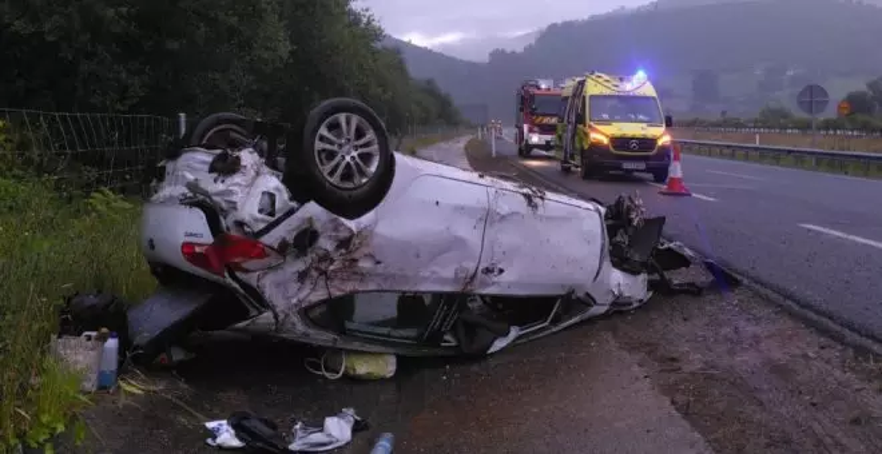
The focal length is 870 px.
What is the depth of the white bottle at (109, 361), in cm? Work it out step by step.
Edge pixels: (110, 334), (106, 389)
Real span ~ 28.0 cm
Span in the image = sqrt((110 - 106)**2 + (389 - 334)**2) = 55 px
Distance = focal length * real span / span in the image = 870 * 28.0 / 55 = 442.9 cm
